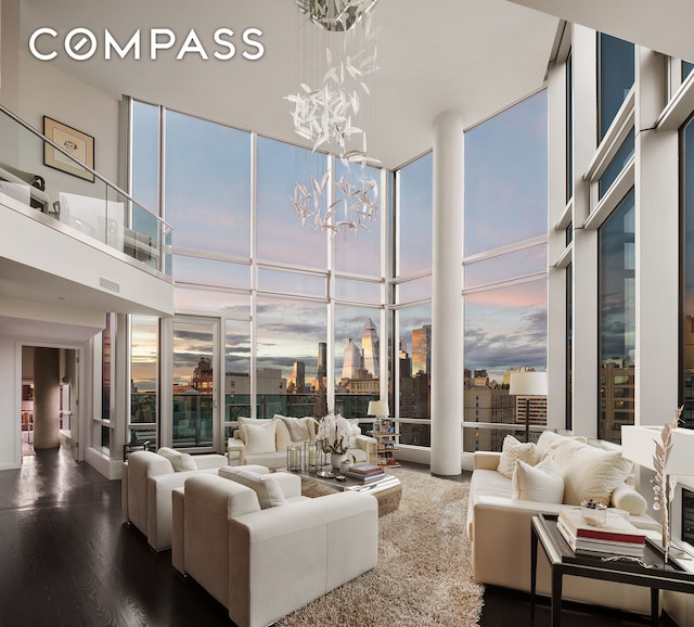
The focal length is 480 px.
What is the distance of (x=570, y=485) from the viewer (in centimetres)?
352

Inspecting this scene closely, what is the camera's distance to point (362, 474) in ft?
16.8

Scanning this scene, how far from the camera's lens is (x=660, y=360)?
3232 millimetres

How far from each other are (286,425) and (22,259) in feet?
14.4

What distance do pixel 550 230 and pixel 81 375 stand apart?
8.37 meters

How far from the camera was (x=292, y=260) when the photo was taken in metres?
9.33

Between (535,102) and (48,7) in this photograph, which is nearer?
(48,7)

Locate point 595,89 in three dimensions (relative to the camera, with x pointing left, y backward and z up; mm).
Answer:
(-2748, -5305, 2473)

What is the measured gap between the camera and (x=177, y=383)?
8.17m

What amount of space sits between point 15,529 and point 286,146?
7473mm

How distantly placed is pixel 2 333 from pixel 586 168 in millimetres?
8913

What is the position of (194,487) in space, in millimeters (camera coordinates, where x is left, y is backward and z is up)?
(1050, -3311, -1199)

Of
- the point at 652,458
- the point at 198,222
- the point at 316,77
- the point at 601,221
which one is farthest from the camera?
the point at 198,222

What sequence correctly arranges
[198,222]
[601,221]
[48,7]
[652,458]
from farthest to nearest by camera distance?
[198,222]
[48,7]
[601,221]
[652,458]

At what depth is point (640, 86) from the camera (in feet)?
11.2

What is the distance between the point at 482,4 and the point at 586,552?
5.76 metres

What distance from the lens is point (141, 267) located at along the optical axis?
661 cm

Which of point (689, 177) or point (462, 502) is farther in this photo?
point (462, 502)

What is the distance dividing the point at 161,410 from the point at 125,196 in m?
3.46

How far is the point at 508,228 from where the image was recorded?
7812 millimetres

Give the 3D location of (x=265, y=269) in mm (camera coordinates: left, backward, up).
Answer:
(1543, -9055, 828)

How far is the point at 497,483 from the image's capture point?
4.64m

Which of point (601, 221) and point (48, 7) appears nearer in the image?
point (601, 221)
